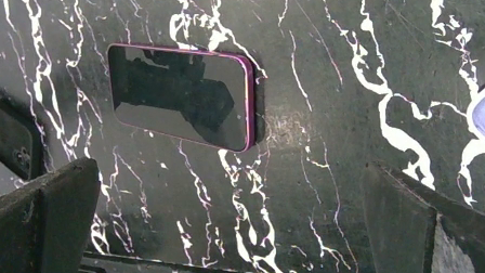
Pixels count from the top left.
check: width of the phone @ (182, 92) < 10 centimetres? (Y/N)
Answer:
Y
